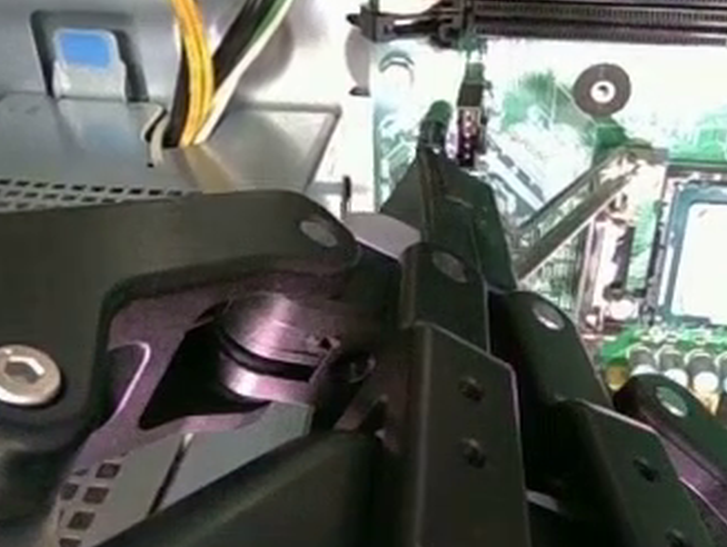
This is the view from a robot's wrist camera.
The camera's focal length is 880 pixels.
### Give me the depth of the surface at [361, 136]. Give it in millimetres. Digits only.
211

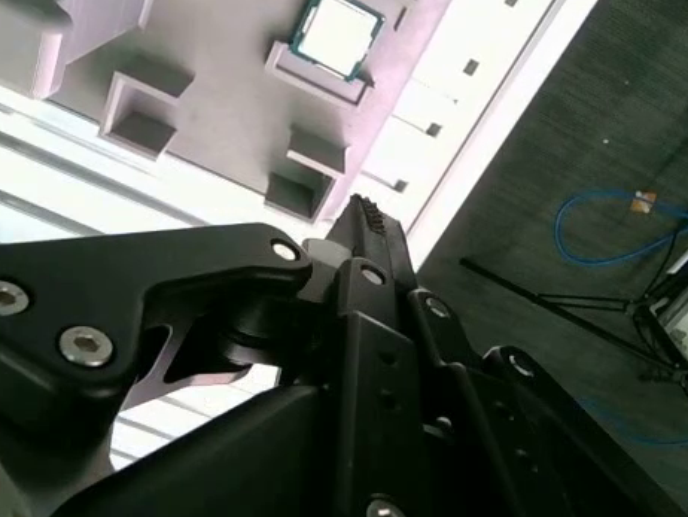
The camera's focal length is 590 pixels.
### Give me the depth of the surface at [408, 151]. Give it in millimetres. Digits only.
359

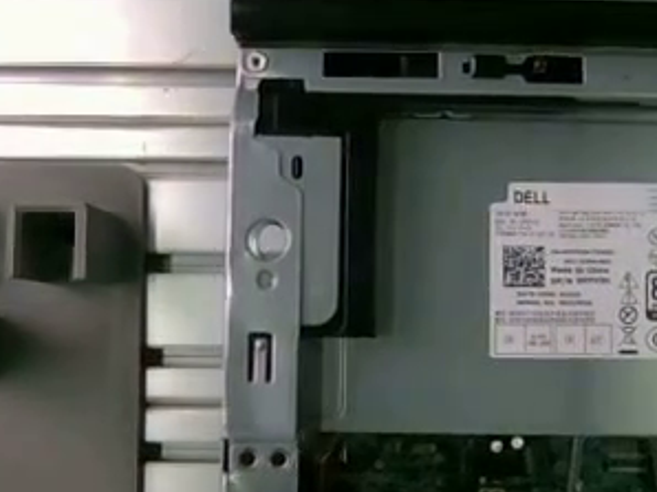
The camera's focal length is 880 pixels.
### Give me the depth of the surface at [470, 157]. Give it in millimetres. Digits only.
212

